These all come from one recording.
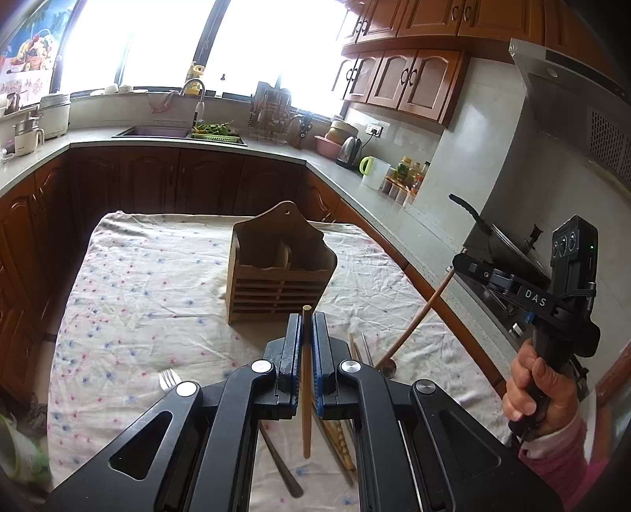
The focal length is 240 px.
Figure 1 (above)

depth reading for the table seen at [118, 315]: 11.4 in
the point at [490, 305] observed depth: 21.4 in
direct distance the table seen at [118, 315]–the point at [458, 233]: 42.1 in
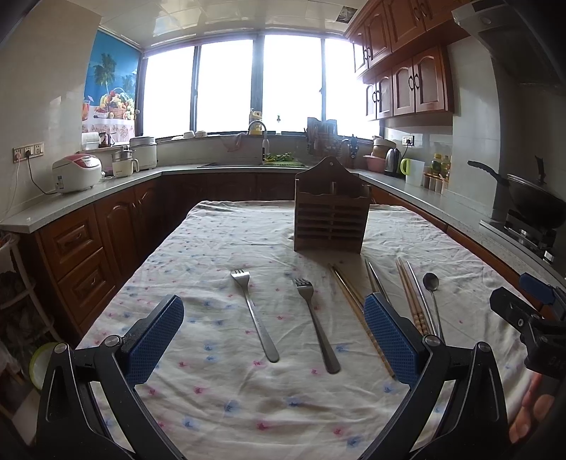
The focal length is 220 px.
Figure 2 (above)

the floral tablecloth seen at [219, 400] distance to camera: 5.9 in
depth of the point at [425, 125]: 47.5 in
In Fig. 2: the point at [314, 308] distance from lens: 10.9 in
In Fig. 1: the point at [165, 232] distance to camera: 19.4 in
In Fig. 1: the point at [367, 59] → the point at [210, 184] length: 52.4 in
